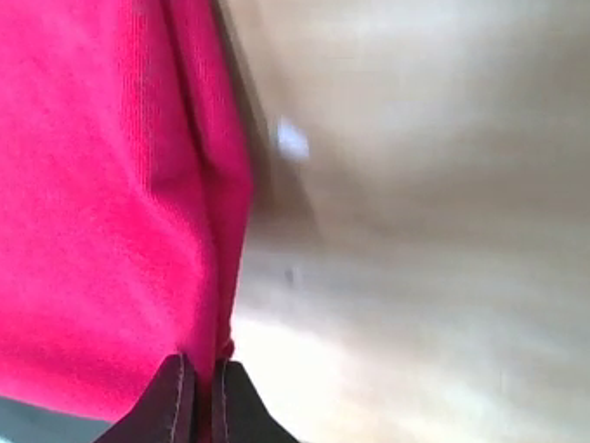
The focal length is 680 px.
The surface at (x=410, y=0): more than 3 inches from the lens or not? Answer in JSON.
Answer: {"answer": true}
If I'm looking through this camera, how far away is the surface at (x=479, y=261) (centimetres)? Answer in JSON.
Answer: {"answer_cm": 12.9}
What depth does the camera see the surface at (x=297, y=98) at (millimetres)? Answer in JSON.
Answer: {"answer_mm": 134}
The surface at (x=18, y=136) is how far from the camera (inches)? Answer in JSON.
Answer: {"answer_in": 7.0}
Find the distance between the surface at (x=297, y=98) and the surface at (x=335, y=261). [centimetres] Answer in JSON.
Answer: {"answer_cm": 3.8}
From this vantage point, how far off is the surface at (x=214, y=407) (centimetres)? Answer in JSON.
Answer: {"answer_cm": 10.3}
